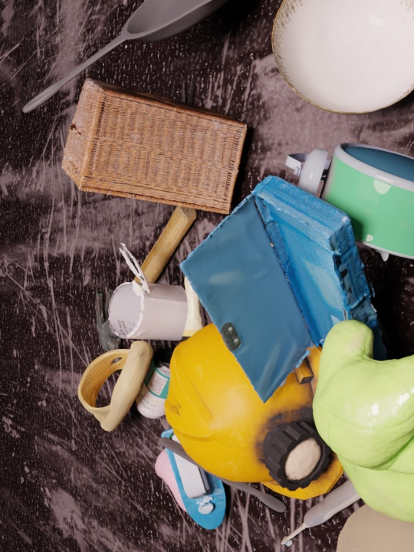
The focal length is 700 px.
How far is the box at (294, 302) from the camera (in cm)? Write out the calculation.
Edges: (273, 176), (380, 358)
Actual size across the view ≈ 17.9 cm
Size in pixels = √((380 − 273)² + (358 − 176)²) = 211 px
Depth = focal length × actual size / size in pixels = 700 × 17.9 / 211 = 59.4 cm
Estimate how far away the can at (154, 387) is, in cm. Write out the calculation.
Edges: (160, 348), (150, 418)
Actual size across the view ≈ 9.9 cm
Size in pixels = √((160 − 150)² + (418 − 348)²) = 71 px
Depth = focal length × actual size / size in pixels = 700 × 9.9 / 71 = 97.6 cm
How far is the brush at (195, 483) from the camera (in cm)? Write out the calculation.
Edges: (164, 447), (218, 527)
Actual size across the view ≈ 11.9 cm
Size in pixels = √((218 − 164)² + (527 − 447)²) = 97 px
Depth = focal length × actual size / size in pixels = 700 × 11.9 / 97 = 85.9 cm
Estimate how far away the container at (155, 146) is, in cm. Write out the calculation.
Edges: (68, 131), (238, 171)
Actual size across the view ≈ 20.8 cm
Size in pixels = √((238 − 68)² + (171 − 131)²) = 175 px
Depth = focal length × actual size / size in pixels = 700 × 20.8 / 175 = 83.2 cm
